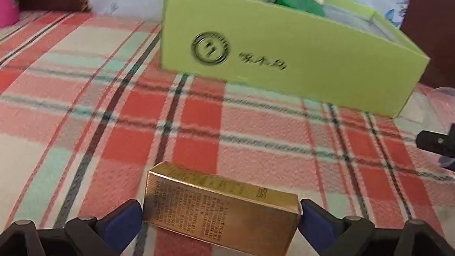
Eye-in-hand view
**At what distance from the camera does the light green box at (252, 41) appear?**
~9.9 in

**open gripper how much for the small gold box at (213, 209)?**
~1.3 in

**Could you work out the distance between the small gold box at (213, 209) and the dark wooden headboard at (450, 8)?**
~19.9 in

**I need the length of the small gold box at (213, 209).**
~2.9 in

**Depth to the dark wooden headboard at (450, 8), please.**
~13.2 in

